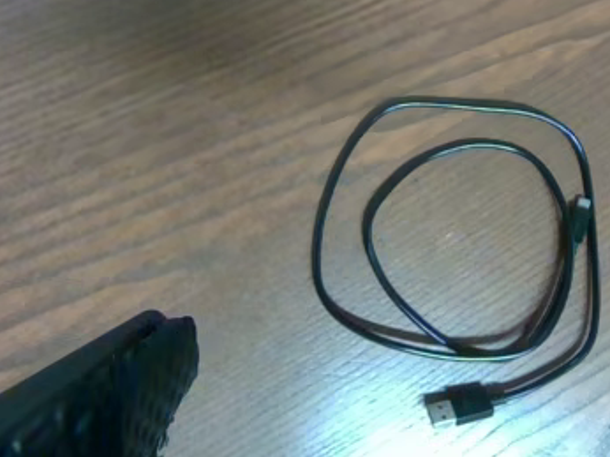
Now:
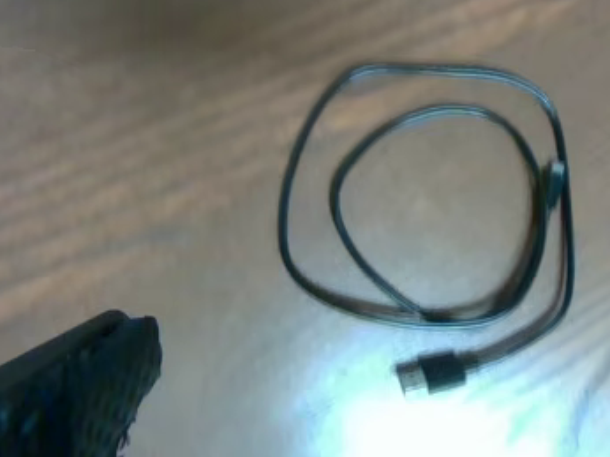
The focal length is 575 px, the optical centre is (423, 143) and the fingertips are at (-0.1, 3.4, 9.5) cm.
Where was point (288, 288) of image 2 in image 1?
[320, 316]
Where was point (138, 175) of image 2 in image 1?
[178, 201]
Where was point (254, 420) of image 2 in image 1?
[284, 448]
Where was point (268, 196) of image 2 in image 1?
[303, 225]
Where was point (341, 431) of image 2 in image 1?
out of view
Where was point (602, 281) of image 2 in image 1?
out of view
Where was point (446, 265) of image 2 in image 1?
[474, 297]
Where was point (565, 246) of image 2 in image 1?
[590, 280]
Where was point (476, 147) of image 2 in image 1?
[505, 181]
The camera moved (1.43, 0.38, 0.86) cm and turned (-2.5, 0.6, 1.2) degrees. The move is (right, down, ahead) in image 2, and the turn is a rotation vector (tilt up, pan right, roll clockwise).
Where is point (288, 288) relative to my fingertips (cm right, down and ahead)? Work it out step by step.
Match in image 1: (320, 316)
Lens distortion: small
Corrected for the turn = (320, 316) rotated by (2.5, -0.6, -1.2) degrees = (318, 291)
Disparity in x = 318 − 288 = 30 px
Pixels from centre = 318 − 423 = -105 px
Depth = (focal length × move right − pixels from centre × move ahead) ÷ disparity = (575 × 1.43 − (-105) × 0.86) ÷ 30 = (822.25 − (-90.3)) ÷ 30 = 912.55 ÷ 30 = 30.4 cm
Right of the camera = (x − centre x) × depth ÷ focal length = (288 − 423) × 30.4 ÷ 575 = -7.1 cm
Down from the camera = (y − centre y) × depth ÷ focal length = (288 − 143) × 30.4 ÷ 575 = 7.7 cm
From the fingertips = (right, down, depth) − fingertips = (-7.1, 7.7, 30.4) − (-0.1, 3.4, 9.5) = (-7.0, 4.3, 20.9) cm
Is that point where the fingertips would close? no
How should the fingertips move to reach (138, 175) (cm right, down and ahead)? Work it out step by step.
Match in image 1: (178, 201)
Lens distortion: small
Corrected for the turn = (178, 201) rotated by (2.5, -0.6, -1.2) degrees = (173, 181)
Disparity in x = 173 − 138 = 35 px
Pixels from centre = 173 − 423 = -250 px
Depth = (focal length × move right − pixels from centre × move ahead) ÷ disparity = (575 × 1.43 − (-250) × 0.86) ÷ 35 = (822.25 − (-215)) ÷ 35 = 1037.25 ÷ 35 = 29.6 cm
Right of the camera ≈ -14.8 cm
Down from the camera ≈ 1.7 cm
From the fingertips = (right, down, depth) − fingertips = (-14.8, 1.7, 29.6) − (-0.1, 3.4, 9.5) = (-14.7, -1.7, 20.1) cm
Is that point where the fingertips would close? no
